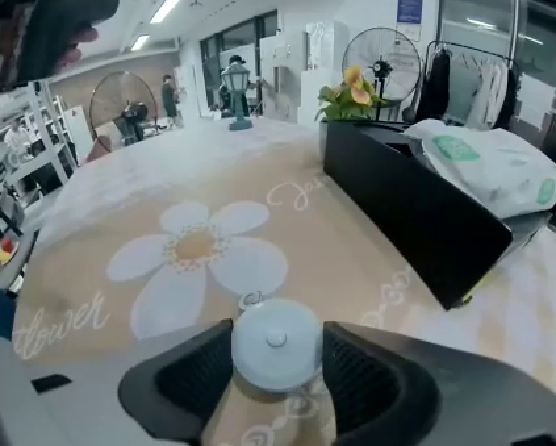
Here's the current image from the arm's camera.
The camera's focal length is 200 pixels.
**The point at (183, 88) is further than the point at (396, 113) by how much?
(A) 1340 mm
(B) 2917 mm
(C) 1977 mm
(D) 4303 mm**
B

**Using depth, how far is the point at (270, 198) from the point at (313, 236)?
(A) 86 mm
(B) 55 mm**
A

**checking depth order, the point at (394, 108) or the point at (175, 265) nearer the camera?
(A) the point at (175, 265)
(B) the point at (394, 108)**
A

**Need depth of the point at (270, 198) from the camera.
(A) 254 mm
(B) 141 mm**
A

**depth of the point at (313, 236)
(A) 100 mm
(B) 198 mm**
B

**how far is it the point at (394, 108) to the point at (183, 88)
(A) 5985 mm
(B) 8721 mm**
A

